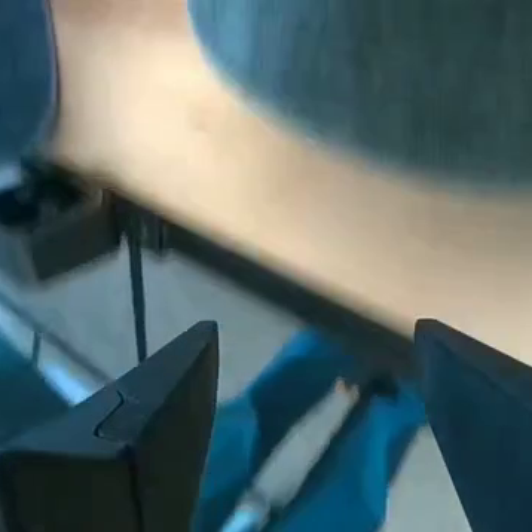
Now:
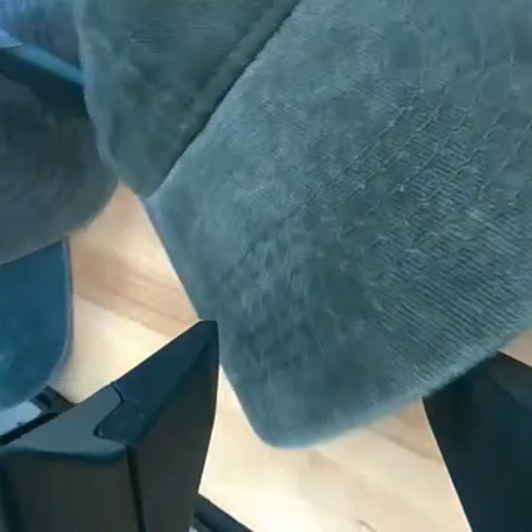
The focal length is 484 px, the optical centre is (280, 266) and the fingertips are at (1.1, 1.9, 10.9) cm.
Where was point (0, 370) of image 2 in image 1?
out of view
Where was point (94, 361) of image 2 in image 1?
[88, 106]
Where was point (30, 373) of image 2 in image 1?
[16, 128]
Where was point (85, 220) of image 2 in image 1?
out of view
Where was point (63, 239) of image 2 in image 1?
out of view
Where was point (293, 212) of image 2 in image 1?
out of view
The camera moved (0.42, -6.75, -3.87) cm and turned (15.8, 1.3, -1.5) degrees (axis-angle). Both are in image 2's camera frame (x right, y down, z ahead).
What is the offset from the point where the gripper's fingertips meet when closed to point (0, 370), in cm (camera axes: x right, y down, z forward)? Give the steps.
Match in image 1: out of view, so can't triangulate
Depth by eye ≈ 26.4 cm
Right of the camera = (x − centre x) × depth ÷ focal length = (0 − 280) × 26.4 ÷ 484 = -15.3 cm
Down from the camera = (y − centre y) × depth ÷ focal length = (370 − 266) × 26.4 ÷ 484 = 5.7 cm
Offset = (right, down, depth) − fingertips = (-15.3, 5.7, 26.4) − (1.1, 1.9, 10.9) = (-16.4, 3.8, 15.5) cm
If I closed now, would that point be between the fingertips? no
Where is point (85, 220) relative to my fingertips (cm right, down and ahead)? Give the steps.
Match in image 1: out of view, so can't triangulate
Depth by eye ≈ 22.6 cm
Right of the camera = (x − centre x) × depth ÷ focal length = (85 − 280) × 22.6 ÷ 484 = -9.1 cm
Down from the camera = (y − centre y) × depth ÷ focal length = (220 − 266) × 22.6 ÷ 484 = -2.1 cm
Offset = (right, down, depth) − fingertips = (-9.1, -2.1, 22.6) − (1.1, 1.9, 10.9) = (-10.2, -4.0, 11.7) cm
If I closed now, would that point be between the fingertips? no
